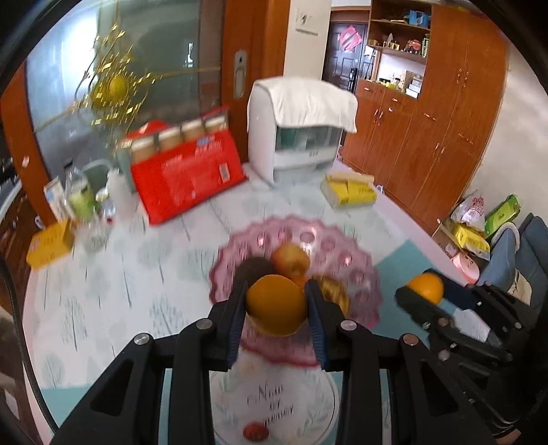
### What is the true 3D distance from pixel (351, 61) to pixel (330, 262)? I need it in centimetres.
approximately 294.2 cm

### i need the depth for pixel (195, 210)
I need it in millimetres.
approximately 504 mm

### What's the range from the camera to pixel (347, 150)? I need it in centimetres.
approximately 214.3 cm

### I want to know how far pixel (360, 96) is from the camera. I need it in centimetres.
approximately 168.3 cm

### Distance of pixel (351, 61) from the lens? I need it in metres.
approximately 1.949 m

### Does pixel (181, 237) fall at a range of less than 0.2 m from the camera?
nope

